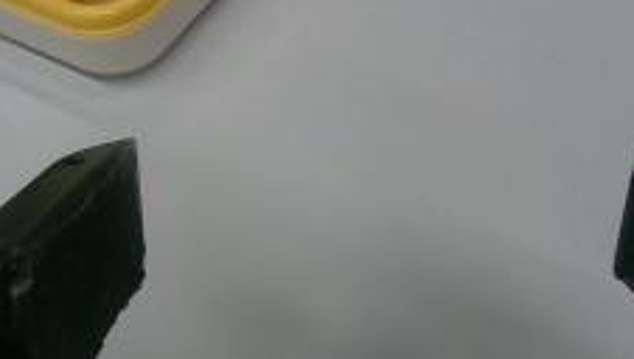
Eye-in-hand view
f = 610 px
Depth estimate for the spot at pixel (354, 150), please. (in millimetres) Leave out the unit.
219
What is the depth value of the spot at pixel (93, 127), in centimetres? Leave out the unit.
22.3
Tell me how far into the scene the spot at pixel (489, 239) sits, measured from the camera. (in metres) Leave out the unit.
0.200
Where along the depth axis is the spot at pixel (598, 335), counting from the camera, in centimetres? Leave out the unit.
18.3
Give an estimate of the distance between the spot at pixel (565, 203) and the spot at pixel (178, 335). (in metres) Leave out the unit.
0.133
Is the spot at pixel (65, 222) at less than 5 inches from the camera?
Yes
